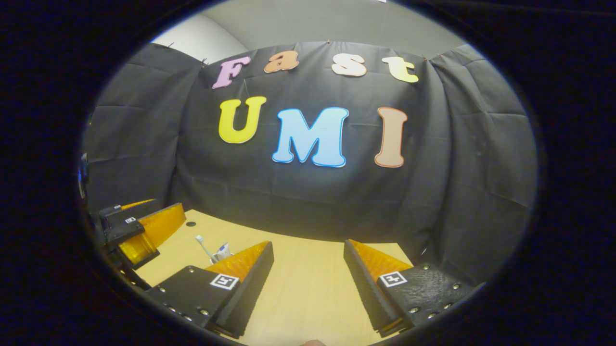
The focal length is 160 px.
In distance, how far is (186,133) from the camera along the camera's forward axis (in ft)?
2.486

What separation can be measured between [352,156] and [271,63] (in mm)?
893

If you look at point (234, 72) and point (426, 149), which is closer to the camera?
point (426, 149)

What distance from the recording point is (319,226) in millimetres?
738

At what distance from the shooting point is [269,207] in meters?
0.785

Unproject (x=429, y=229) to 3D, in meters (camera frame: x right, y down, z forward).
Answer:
(0.656, 0.326, 0.606)

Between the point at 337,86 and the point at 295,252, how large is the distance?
90.6 centimetres

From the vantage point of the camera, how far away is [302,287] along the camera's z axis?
1.159 feet

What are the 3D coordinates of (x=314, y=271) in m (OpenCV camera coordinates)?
(0.019, 0.364, 0.433)

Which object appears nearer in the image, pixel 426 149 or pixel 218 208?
pixel 426 149

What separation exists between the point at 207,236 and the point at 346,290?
0.592 m

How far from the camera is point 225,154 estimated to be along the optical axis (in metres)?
0.802

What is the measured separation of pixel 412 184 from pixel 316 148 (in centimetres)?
50.8

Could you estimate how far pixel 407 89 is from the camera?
57.9 centimetres

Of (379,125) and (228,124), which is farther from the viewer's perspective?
(228,124)

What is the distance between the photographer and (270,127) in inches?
29.52

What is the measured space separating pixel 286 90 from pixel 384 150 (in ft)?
2.055

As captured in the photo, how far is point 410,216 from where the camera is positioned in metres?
0.634

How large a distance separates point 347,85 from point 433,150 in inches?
22.83

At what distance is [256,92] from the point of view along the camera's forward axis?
0.756 m

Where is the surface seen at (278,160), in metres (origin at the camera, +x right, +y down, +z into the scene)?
(-0.153, -0.094, 0.758)
